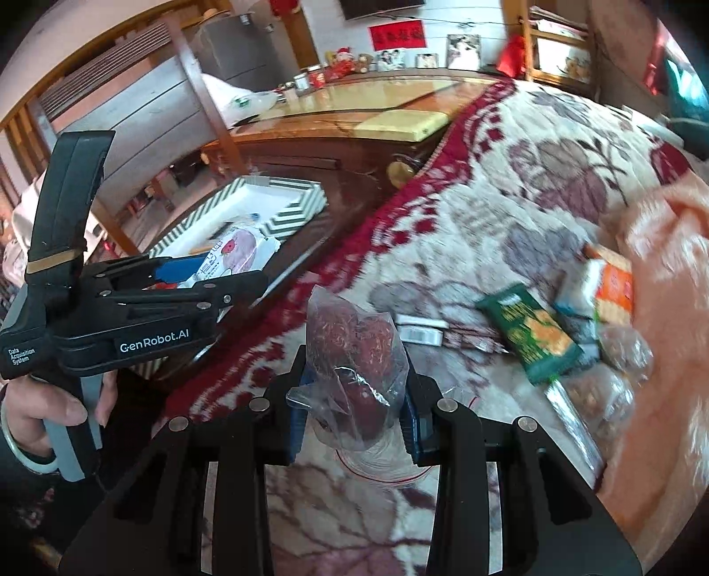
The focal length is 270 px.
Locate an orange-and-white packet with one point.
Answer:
(609, 284)

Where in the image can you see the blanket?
(532, 186)

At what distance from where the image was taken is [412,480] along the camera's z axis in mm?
149

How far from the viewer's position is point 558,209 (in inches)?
11.45

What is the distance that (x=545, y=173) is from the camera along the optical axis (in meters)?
0.300

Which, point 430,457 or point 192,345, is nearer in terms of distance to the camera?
point 430,457

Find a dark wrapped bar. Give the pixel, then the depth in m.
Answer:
[421,332], 0.201 m

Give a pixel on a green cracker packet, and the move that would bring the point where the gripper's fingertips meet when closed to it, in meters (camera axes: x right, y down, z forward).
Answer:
[532,330], offset (0.136, -0.006, 0.043)

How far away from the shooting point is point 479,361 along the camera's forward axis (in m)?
0.189

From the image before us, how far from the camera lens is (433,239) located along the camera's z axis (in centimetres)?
28.1

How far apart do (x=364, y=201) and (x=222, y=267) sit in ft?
0.779

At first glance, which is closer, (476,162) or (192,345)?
(192,345)

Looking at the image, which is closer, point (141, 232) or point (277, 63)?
point (141, 232)

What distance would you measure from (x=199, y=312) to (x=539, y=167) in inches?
17.42

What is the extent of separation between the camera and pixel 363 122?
0.556 meters

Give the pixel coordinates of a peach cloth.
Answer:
(665, 310)

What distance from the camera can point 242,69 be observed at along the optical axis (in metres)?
1.868

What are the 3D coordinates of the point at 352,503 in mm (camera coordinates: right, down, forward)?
(2, 146, 146)

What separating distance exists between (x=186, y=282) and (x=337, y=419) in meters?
0.161

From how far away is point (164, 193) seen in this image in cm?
184.8

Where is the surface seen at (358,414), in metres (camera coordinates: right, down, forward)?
(0.003, 0.045, 0.092)

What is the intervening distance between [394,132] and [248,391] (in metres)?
0.529

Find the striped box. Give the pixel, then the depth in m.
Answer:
(293,213), 0.323 m
